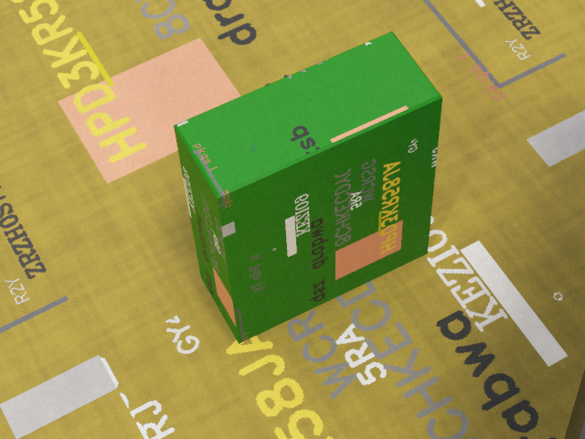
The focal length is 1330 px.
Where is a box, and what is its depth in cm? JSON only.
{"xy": [312, 183], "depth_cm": 39.7}
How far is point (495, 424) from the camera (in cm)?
43.5
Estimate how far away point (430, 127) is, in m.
0.406
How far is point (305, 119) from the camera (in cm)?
39.2
